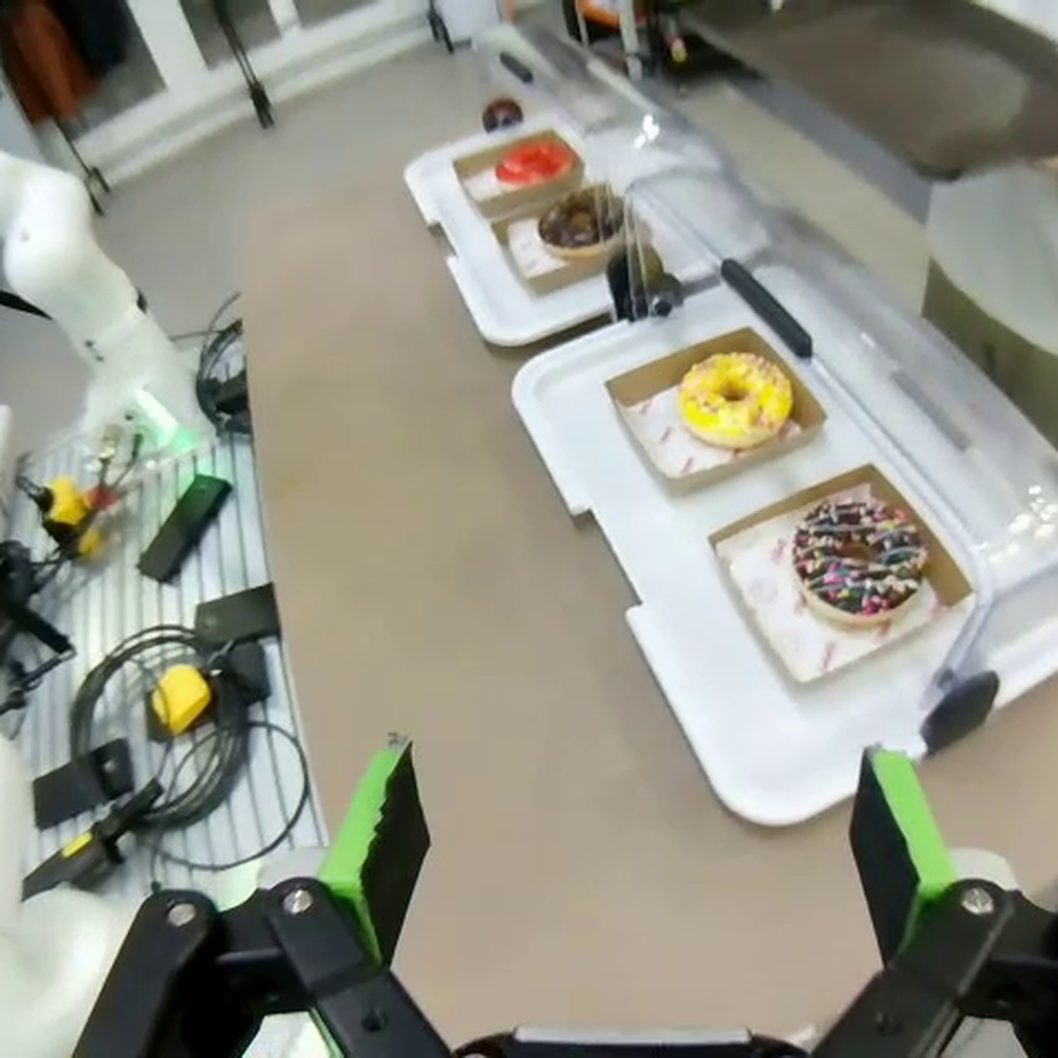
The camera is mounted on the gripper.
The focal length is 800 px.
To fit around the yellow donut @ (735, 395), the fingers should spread 91mm.
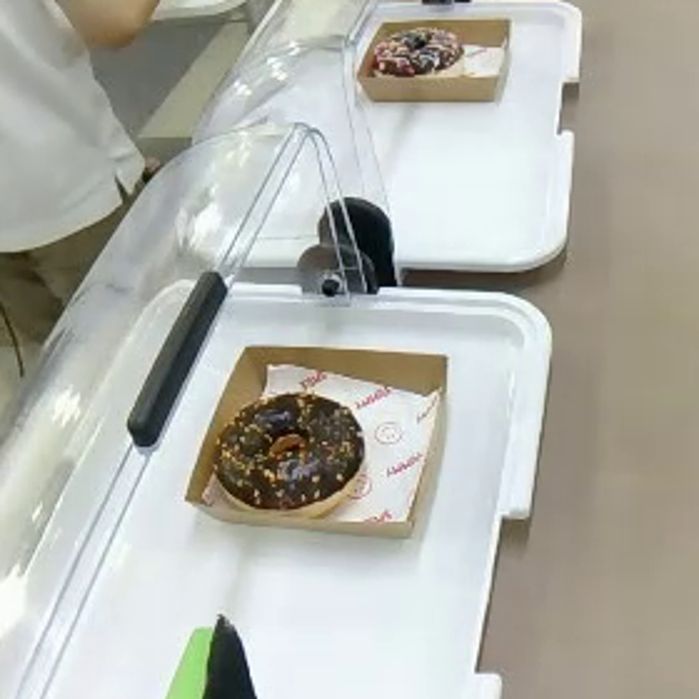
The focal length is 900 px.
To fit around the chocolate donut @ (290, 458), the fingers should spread 89mm.
